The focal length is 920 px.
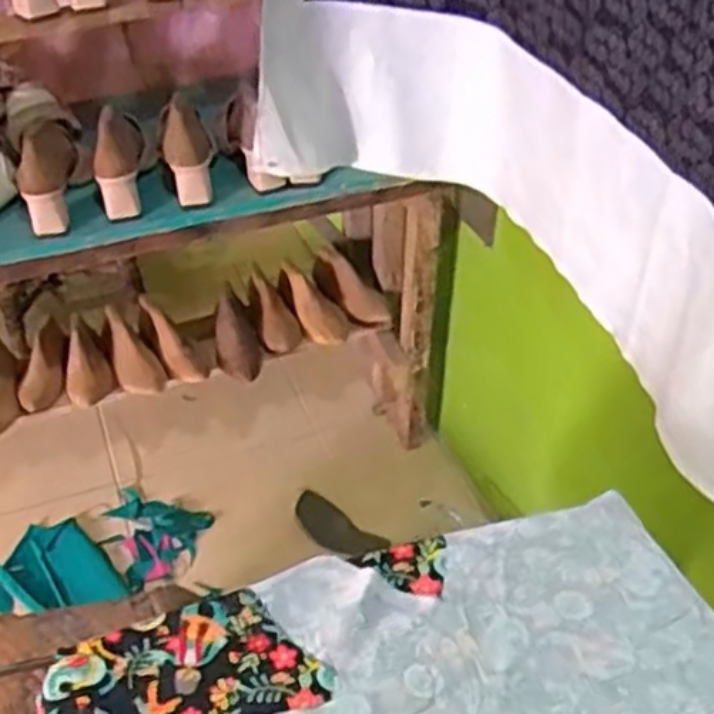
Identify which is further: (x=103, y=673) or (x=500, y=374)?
(x=500, y=374)

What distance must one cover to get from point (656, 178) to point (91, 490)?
115.7 centimetres

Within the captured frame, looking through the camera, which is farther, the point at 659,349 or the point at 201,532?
the point at 201,532

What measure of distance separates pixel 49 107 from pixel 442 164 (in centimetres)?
55.3

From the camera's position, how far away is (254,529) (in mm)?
1609

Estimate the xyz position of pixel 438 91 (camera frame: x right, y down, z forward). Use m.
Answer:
(0.109, -0.358, 1.295)

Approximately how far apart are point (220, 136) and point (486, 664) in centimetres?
96.6

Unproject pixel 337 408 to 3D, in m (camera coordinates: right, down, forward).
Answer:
(-0.041, 0.104, 1.803)

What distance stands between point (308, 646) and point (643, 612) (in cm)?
24.6

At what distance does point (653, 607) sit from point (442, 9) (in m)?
0.872

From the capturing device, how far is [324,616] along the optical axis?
652 mm

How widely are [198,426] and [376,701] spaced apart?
46.69 inches

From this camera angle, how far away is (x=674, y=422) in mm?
909

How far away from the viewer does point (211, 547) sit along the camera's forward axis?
156.8 cm

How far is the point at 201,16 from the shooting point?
1.428 m

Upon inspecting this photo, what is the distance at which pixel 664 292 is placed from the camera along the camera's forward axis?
938 millimetres

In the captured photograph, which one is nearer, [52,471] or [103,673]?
[103,673]

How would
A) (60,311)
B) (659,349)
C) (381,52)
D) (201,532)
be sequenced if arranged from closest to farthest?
(659,349) < (381,52) < (201,532) < (60,311)

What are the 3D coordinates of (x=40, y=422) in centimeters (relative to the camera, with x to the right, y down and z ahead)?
(-58.6, 12.3, 166.6)

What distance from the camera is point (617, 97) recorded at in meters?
0.985

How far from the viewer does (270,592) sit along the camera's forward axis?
0.672 metres

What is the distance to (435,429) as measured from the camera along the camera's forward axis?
1.703 m

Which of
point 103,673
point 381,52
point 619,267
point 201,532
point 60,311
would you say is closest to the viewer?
point 103,673
